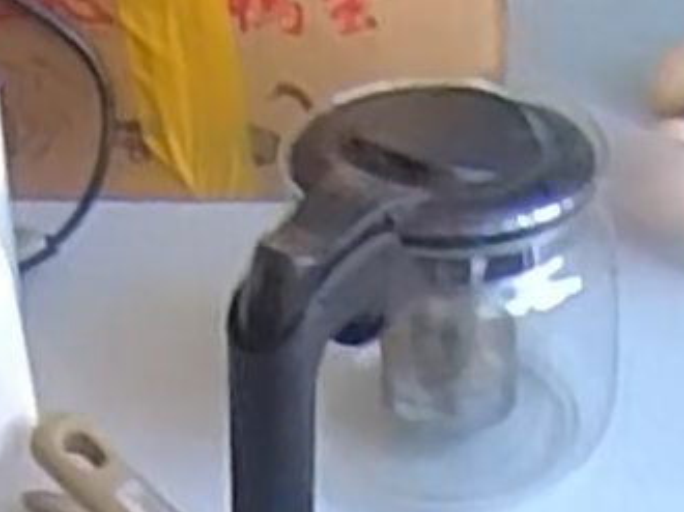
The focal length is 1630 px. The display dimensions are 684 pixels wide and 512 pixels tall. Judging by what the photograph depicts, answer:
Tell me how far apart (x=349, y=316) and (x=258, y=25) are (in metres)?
0.22

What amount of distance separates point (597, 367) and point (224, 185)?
0.735 feet

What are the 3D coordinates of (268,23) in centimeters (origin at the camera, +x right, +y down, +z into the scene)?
(-3.3, -10.3, 72.1)

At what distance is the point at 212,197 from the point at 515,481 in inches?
9.91

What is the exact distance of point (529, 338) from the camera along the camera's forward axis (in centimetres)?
65.0

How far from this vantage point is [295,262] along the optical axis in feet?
1.69

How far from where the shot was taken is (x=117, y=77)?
744 millimetres

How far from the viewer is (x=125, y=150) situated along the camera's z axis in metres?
0.78

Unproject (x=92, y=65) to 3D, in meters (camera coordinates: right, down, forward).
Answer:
(-0.113, -0.087, 0.740)

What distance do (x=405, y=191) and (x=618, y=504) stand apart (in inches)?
5.96

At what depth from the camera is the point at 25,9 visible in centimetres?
73.0

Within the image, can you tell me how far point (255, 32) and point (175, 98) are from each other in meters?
0.06

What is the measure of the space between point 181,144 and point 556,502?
27.3cm

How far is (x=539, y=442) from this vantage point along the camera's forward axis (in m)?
0.63

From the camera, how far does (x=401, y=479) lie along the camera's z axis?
61.8 cm

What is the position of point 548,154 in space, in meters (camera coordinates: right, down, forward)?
(0.073, -0.036, 0.570)

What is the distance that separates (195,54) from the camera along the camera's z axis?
73.0 centimetres

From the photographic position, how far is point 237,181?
0.79 m
